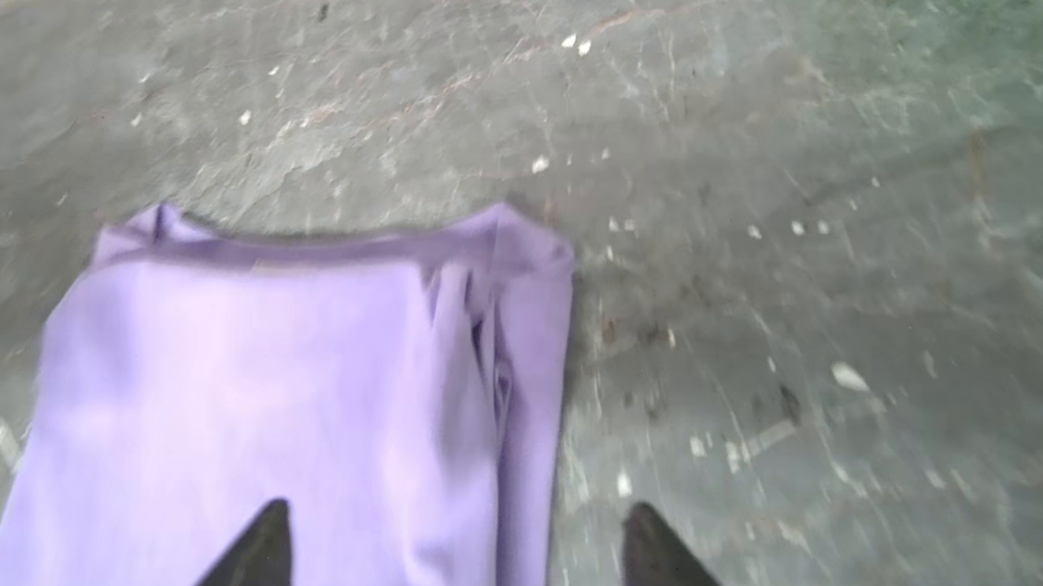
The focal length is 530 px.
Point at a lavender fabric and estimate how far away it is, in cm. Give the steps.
Location: (344, 377)
Edge pixels: (26, 449), (555, 449)
Span in pixels = 555 - 26 = 529 px
True span ≈ 20.4 cm
Depth = focal length · true span / span in pixels = 530 · 20.4 / 529 = 20.4 cm
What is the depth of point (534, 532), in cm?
17.8
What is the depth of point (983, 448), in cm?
15.2
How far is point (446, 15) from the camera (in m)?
0.249
